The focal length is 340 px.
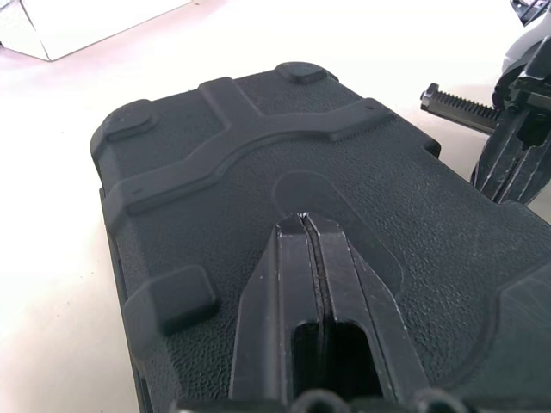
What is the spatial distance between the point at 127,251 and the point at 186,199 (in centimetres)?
2.5

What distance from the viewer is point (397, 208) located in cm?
11.3

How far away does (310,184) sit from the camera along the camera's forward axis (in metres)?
0.119

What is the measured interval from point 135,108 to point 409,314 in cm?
13.5

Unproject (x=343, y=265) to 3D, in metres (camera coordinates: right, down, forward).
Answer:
(0.014, 0.011, 0.069)

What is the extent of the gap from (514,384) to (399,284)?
0.033 meters

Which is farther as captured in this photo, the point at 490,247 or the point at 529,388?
the point at 490,247

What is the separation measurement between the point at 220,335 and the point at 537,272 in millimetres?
94

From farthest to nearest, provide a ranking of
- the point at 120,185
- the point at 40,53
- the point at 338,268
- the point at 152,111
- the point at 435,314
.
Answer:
the point at 40,53
the point at 152,111
the point at 120,185
the point at 435,314
the point at 338,268

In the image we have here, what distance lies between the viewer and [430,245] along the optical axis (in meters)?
0.103

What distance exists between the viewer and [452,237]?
106 millimetres

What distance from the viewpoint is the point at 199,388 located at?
0.261ft

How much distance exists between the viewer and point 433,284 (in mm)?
95

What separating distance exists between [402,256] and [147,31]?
0.382 m

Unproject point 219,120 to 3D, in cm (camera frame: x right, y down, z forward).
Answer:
(-2.3, -3.7, 13.9)

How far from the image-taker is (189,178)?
0.120m

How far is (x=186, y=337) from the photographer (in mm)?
88

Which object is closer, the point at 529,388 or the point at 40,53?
the point at 529,388

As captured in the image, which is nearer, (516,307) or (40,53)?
(516,307)

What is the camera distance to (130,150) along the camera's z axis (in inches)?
5.36

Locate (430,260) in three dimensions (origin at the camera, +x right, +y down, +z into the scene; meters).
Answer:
(0.046, 0.015, 0.100)

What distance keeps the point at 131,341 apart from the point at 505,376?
0.094 metres

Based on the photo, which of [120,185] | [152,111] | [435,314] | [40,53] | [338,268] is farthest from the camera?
[40,53]
